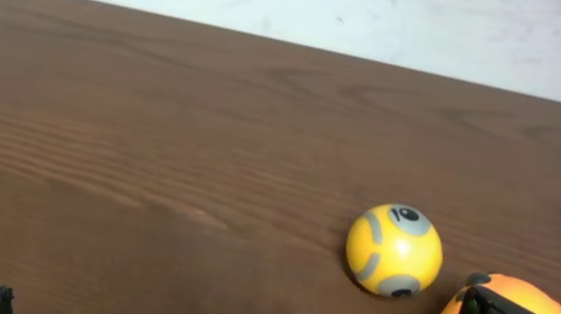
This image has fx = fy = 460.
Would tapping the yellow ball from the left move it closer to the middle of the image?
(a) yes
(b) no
b
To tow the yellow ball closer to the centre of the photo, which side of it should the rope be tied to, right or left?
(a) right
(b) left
b
